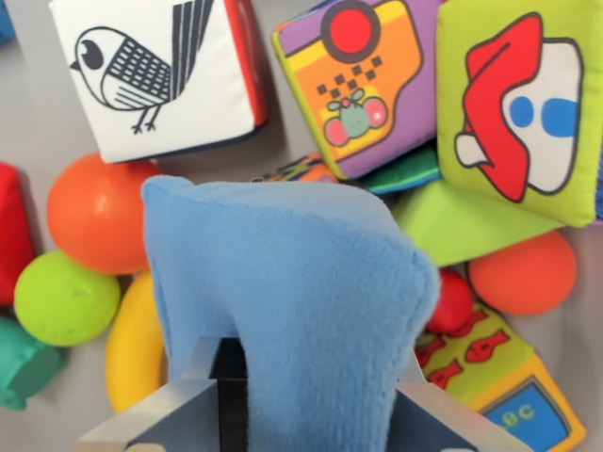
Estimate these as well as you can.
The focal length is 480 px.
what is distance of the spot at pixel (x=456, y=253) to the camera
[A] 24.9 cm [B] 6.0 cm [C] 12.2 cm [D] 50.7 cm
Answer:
[A] 24.9 cm
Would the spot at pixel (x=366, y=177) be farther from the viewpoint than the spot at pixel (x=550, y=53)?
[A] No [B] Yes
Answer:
[B] Yes
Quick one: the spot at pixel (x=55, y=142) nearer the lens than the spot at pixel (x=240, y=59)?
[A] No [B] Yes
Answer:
[A] No
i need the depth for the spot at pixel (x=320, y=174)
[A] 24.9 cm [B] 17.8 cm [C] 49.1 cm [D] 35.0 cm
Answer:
[A] 24.9 cm
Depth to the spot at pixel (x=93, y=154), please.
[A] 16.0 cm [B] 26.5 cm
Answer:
[B] 26.5 cm
